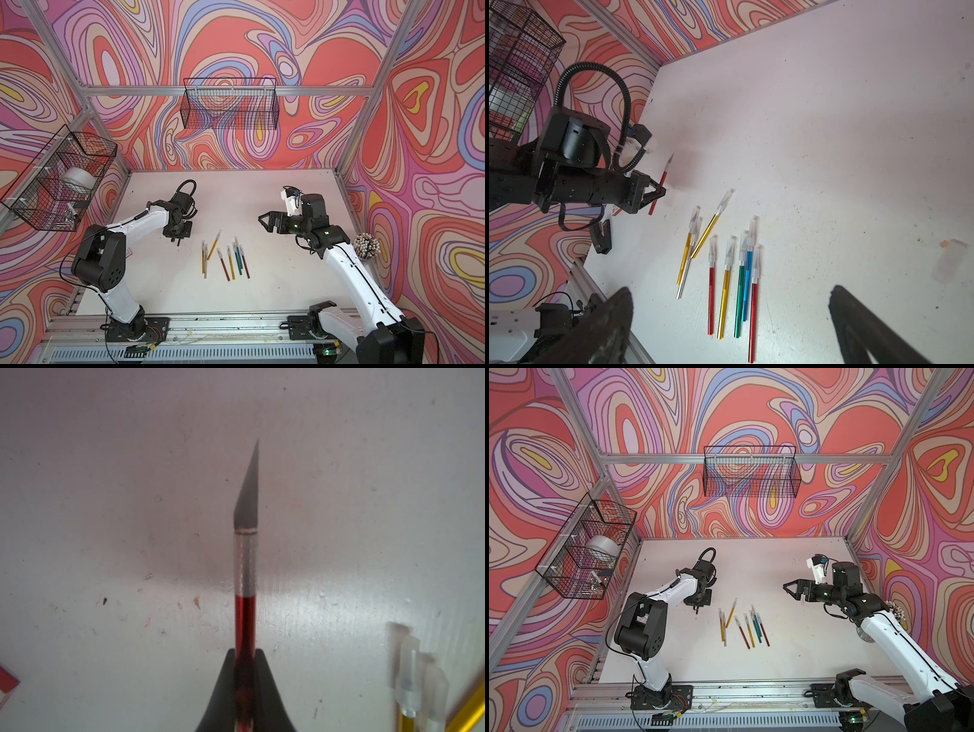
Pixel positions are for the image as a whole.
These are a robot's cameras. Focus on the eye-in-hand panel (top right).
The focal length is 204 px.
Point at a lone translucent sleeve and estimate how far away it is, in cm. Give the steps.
Position in the image: (949, 262)
Endpoints: (936, 280), (957, 240)
Apparent span = √((957 − 936)² + (280 − 240)²) = 45 px
Real span ≈ 4.5 cm
Depth = focal length × real span ÷ apparent span = 204 × 4.5 ÷ 45 = 20.4 cm
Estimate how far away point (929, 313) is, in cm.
20.6
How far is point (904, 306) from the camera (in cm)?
21.7
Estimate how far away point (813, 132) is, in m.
0.338
